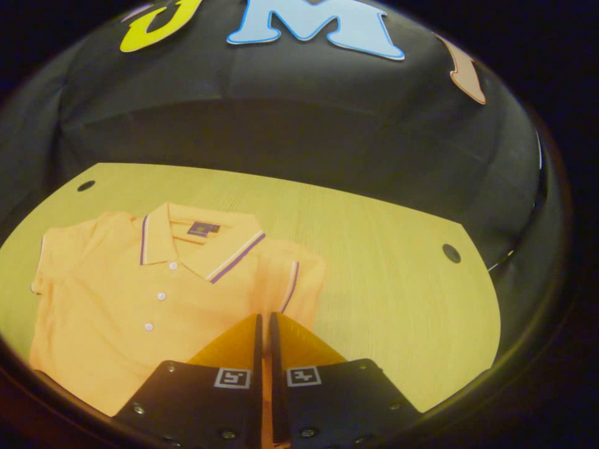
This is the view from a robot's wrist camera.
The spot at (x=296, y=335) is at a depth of 10.6cm.
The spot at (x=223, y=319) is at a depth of 15.8cm.
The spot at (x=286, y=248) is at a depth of 24.5cm.
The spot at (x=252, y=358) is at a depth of 7.8cm.
